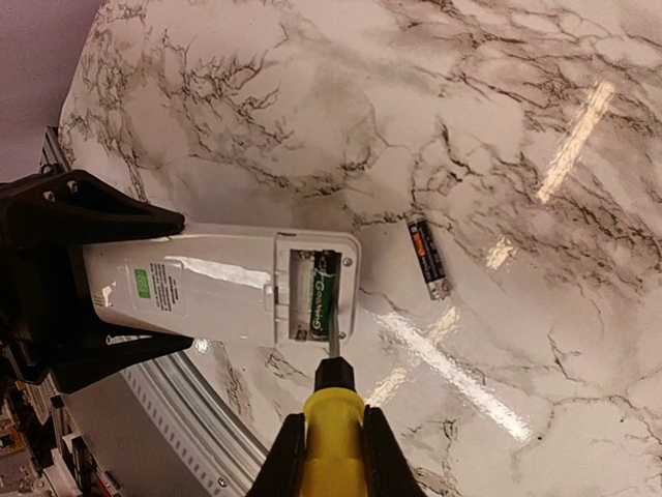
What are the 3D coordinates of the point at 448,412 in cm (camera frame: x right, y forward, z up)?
(6.7, 16.8, -8.8)

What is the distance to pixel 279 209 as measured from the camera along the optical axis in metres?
0.214

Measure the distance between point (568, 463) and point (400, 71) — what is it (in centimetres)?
22.5

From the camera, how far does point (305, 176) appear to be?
20.2 cm

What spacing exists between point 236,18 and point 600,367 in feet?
1.026

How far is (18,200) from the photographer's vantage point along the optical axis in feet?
0.344

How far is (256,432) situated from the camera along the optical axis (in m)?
0.247

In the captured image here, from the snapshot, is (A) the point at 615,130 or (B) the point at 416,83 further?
(B) the point at 416,83

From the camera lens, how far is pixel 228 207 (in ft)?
0.780

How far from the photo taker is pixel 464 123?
153mm

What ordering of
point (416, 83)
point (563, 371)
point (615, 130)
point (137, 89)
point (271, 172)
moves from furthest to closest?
1. point (137, 89)
2. point (271, 172)
3. point (416, 83)
4. point (563, 371)
5. point (615, 130)

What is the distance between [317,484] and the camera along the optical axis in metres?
0.067

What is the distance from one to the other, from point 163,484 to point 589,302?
48.0cm

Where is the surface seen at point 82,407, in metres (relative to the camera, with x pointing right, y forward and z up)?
(-0.432, 0.494, -0.289)

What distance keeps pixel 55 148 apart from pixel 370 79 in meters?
0.538

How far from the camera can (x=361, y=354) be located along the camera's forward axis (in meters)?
0.193

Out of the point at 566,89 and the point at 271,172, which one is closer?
the point at 566,89

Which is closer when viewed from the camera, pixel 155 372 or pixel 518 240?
pixel 518 240

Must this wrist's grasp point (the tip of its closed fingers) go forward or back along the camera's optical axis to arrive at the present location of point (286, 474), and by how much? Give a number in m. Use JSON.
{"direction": "back", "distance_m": 0.030}

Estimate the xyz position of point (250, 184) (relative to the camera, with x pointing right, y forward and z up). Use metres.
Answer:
(-0.046, 0.225, 0.039)

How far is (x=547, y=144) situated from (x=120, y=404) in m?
0.504

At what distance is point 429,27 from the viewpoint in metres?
0.155

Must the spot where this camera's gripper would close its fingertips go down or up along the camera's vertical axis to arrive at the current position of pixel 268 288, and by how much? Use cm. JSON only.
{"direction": "up", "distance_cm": 3.3}

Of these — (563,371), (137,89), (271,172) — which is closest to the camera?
(563,371)

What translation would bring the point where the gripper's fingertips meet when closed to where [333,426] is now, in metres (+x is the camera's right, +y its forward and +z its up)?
(0.000, -0.010, 0.005)

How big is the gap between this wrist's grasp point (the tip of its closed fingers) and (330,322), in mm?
63

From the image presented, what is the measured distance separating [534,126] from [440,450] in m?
0.175
